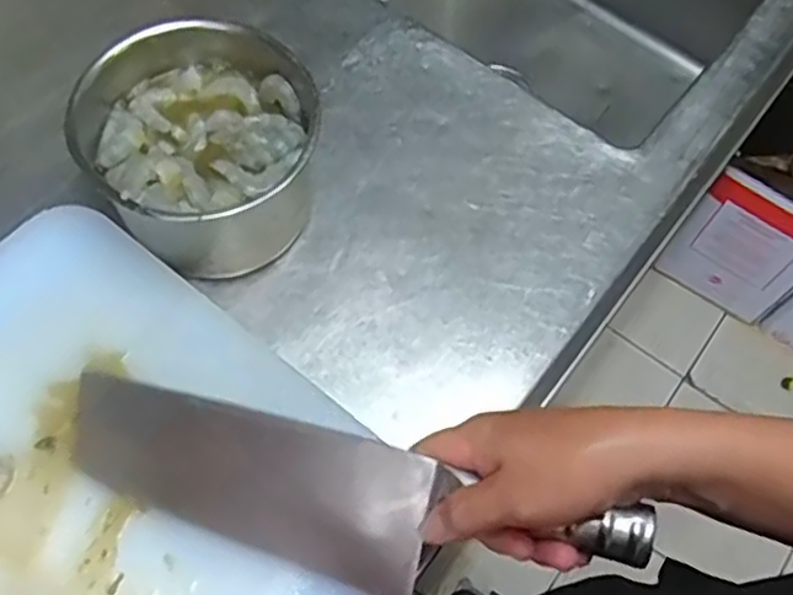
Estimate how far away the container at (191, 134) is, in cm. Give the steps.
Endpoints: (196, 18), (196, 280)
True size ≈ 18.3 cm
Size in pixels = 280 - 18 = 262 px
Focal length ≈ 780 px
Distance from the camera = focal length · true size / size in pixels = 780 · 18.3 / 262 = 54.5 cm
